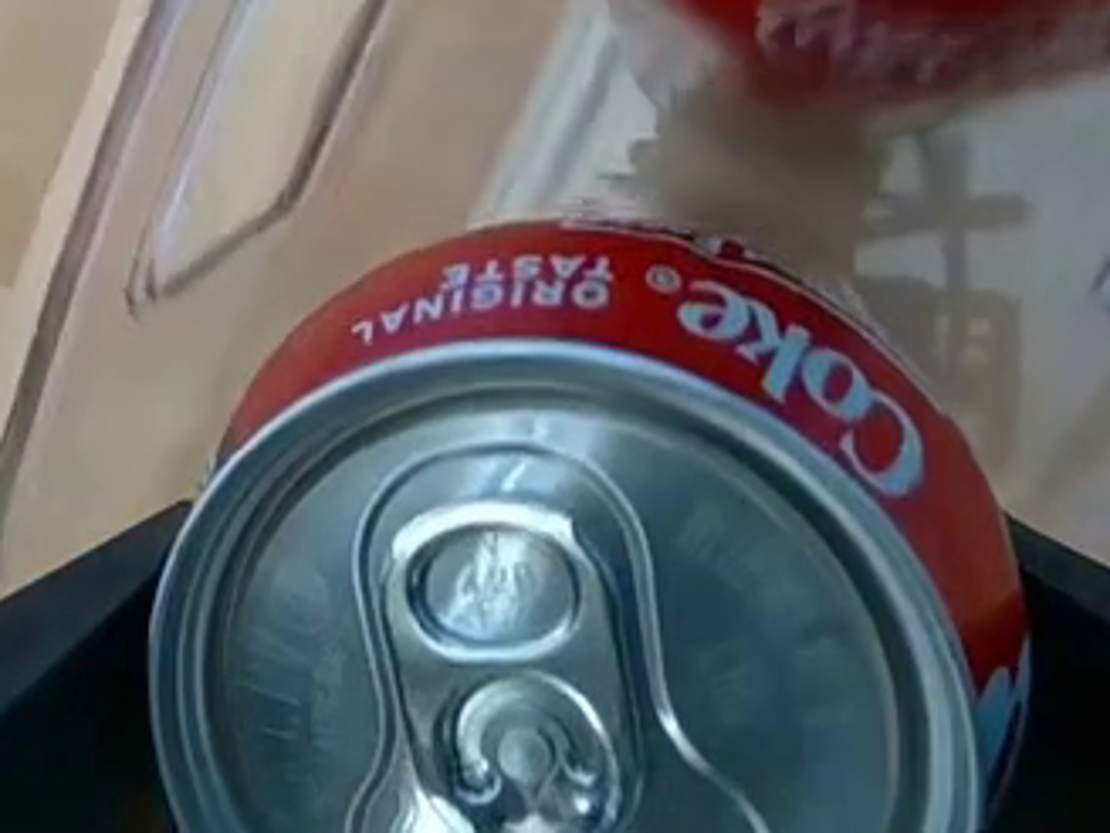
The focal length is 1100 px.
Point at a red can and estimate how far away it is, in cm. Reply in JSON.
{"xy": [573, 682], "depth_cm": 6.4}
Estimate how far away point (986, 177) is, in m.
0.17
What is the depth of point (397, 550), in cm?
6.7
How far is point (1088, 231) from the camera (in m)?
0.17
